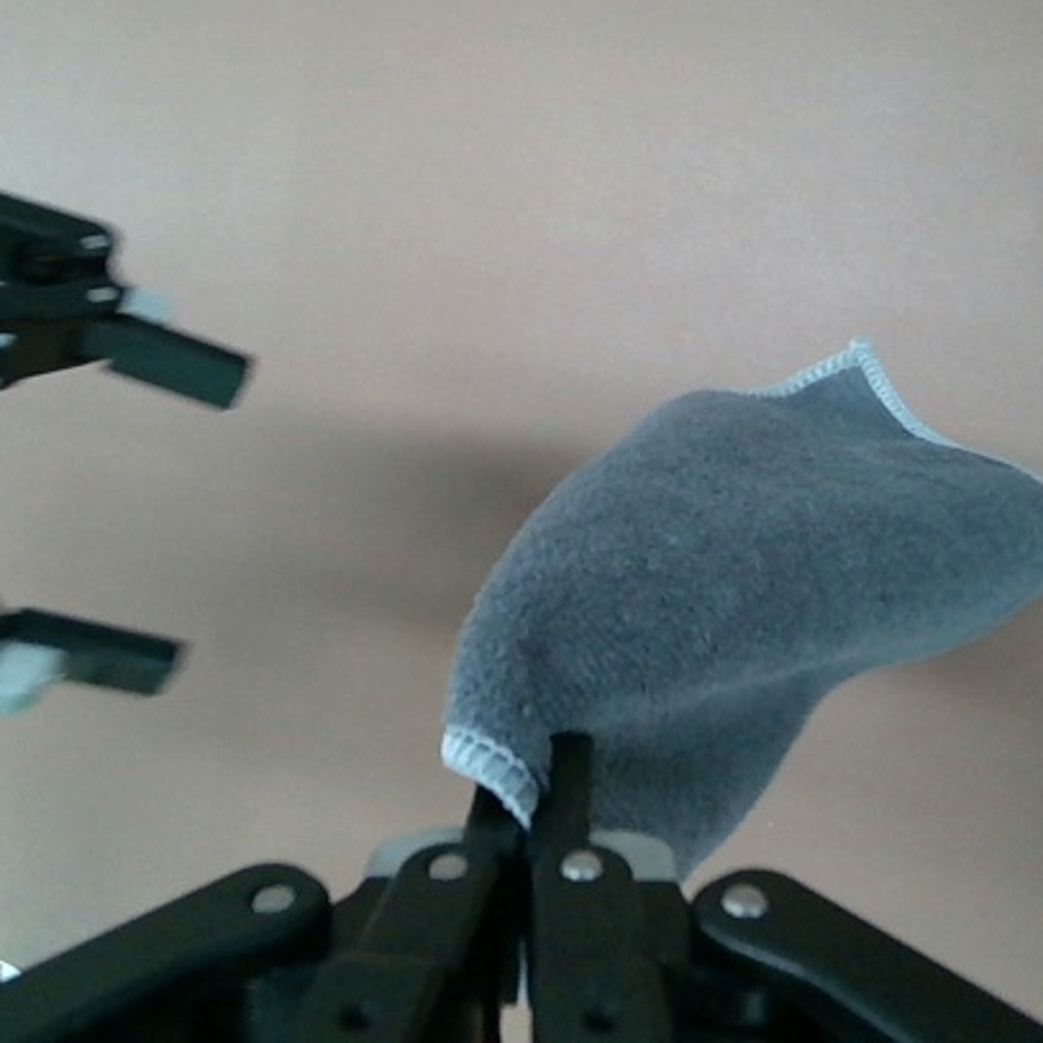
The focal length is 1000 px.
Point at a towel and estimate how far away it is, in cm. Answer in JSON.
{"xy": [777, 542], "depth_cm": 19.5}
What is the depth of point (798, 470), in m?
0.218
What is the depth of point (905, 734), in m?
0.518
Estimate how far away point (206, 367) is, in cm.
35.5
